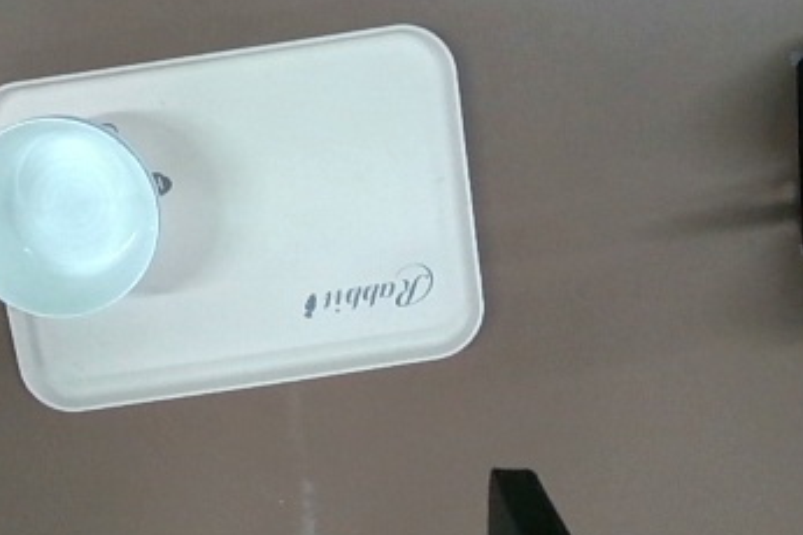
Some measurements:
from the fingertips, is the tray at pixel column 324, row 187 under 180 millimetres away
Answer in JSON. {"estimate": false}
